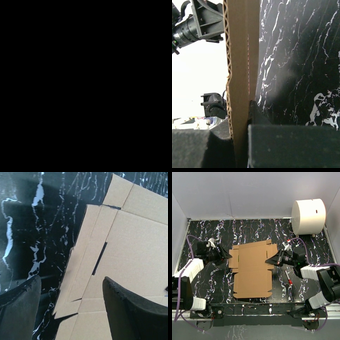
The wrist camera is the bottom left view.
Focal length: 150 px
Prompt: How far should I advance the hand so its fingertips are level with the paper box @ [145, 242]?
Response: ~0.071 meters

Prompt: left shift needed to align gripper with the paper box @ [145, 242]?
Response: no

